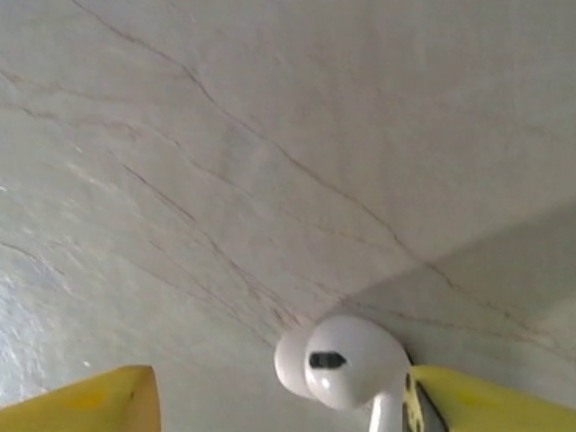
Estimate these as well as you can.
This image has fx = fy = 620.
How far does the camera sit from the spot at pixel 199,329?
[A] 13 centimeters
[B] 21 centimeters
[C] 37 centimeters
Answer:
[A] 13 centimeters
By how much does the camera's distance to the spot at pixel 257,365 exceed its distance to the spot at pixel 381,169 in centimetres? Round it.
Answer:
3 centimeters.
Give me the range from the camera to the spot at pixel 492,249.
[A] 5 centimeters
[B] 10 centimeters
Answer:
[B] 10 centimeters
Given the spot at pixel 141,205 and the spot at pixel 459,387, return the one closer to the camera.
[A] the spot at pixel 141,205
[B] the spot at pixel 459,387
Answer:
[B] the spot at pixel 459,387
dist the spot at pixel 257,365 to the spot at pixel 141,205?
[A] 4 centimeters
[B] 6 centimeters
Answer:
[A] 4 centimeters
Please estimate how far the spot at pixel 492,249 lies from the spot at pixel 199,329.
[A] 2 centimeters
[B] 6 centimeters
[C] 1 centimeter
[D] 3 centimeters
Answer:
[B] 6 centimeters
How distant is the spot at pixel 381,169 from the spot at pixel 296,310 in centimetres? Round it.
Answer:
3 centimeters.
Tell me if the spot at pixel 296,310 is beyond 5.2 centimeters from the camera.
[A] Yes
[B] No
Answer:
[A] Yes
